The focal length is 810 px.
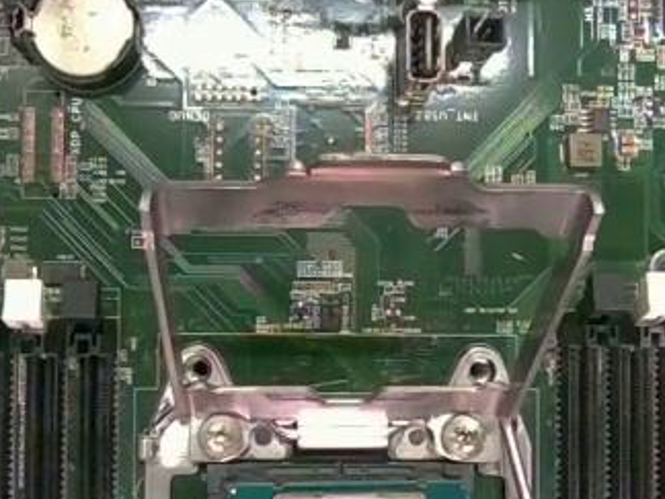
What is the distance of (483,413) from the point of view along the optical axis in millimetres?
159

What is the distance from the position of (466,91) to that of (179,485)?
0.322 ft

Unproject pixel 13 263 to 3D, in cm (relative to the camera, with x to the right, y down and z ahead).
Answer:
(-6.3, 0.3, 15.8)

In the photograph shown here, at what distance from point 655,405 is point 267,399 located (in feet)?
0.253

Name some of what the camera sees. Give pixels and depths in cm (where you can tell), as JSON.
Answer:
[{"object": "motherboard", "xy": [327, 58], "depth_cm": 16.7}, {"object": "raised load plate", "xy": [370, 202]}]

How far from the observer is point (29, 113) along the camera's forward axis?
162 mm

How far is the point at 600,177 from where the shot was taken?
0.169 metres

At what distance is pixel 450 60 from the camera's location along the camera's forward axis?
169 mm

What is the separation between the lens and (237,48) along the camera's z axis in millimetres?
166

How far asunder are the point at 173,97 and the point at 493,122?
0.214 feet

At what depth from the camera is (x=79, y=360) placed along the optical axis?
0.154 m

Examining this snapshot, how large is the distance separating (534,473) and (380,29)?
95 millimetres

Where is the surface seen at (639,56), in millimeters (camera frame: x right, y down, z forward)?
(64, -40, 172)

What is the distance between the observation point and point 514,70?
17.0 cm

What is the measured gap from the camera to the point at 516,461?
0.513 feet
